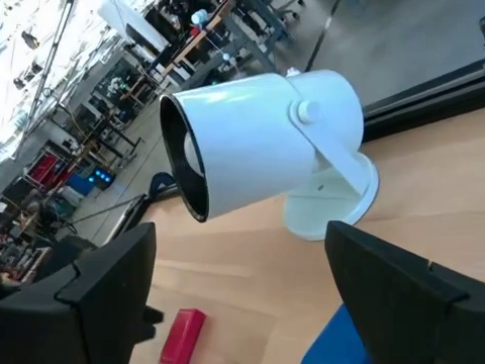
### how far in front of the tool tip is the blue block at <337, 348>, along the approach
0.066 meters along the approach axis.

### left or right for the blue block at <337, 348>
Right, no doubt.

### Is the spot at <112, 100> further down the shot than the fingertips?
No.

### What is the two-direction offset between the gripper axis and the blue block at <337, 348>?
Go 0.071 meters to the right and 0.123 meters down.

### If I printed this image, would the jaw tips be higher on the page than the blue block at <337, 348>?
Yes.

